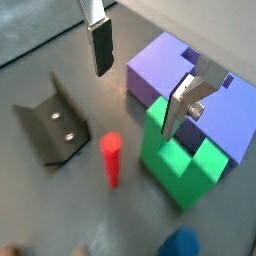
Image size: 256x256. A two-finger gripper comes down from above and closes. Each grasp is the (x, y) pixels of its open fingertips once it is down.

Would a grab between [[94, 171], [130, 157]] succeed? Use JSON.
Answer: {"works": true}

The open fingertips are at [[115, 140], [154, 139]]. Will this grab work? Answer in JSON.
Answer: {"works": false, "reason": "finger_hits_object"}

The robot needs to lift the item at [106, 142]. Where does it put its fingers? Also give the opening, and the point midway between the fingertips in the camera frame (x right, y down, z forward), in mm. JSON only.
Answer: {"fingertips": [[96, 161], [127, 156]], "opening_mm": 41, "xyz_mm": [-18, 30, 206]}

